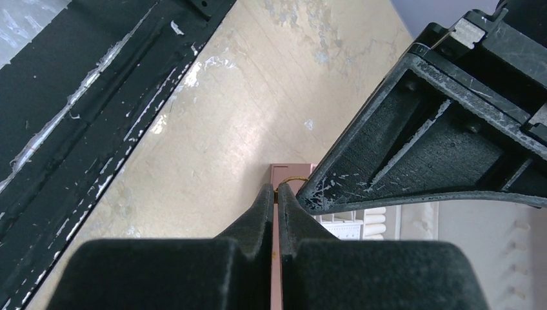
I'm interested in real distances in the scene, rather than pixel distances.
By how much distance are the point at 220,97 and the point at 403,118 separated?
0.252 meters

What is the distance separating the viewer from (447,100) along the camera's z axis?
11.1cm

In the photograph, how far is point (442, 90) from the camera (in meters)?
0.108

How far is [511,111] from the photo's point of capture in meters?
0.103

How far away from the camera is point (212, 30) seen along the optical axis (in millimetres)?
326

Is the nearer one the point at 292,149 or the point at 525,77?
the point at 525,77

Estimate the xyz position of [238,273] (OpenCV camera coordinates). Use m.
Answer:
(-0.006, 0.017, 0.041)

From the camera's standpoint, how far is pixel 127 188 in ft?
0.898

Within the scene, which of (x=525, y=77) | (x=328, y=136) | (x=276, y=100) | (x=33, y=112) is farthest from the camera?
(x=328, y=136)

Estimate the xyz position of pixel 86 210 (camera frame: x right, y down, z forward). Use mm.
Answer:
(-175, 47, 252)

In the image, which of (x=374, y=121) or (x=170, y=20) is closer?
(x=374, y=121)

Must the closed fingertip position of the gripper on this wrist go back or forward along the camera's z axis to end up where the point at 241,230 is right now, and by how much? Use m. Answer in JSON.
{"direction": "back", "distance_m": 0.067}

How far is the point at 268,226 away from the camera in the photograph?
8.8cm

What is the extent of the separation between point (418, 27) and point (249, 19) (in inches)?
18.13

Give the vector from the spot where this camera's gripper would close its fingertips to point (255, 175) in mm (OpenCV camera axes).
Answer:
(-28, 5, 212)

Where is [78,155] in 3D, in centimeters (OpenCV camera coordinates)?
(-17.8, -0.3, 24.7)

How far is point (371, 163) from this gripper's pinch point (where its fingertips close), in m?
0.051

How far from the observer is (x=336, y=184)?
0.133 metres

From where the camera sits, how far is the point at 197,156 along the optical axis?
0.316 m

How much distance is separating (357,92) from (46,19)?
41.5cm

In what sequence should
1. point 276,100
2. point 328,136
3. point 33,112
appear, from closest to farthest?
point 33,112, point 276,100, point 328,136

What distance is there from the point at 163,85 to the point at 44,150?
4.69 inches

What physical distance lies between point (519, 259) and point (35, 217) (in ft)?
1.622

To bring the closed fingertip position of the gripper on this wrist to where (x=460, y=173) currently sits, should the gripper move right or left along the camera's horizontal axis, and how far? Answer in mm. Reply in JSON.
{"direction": "right", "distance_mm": 80}

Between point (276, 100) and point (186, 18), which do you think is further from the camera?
point (276, 100)

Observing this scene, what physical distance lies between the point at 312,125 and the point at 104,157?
0.891 feet

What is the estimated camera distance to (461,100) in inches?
4.19
